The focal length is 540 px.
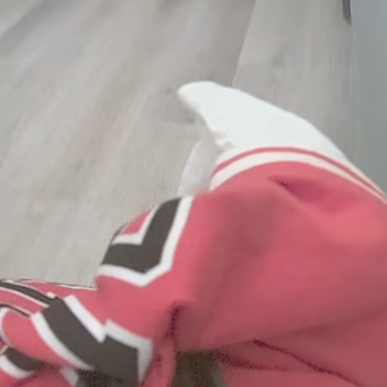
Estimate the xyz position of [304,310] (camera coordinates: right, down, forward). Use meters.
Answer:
(0.020, 0.022, 0.099)

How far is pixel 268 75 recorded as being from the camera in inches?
55.79

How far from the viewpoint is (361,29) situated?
3.641 feet

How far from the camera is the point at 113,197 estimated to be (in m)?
1.019

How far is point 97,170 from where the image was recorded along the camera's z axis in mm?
1093

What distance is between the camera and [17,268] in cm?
86.8

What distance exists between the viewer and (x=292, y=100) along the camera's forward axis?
1.306 meters

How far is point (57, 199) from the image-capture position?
3.340 feet

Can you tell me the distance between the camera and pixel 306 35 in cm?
161.7

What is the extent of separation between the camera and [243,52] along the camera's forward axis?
5.025 ft
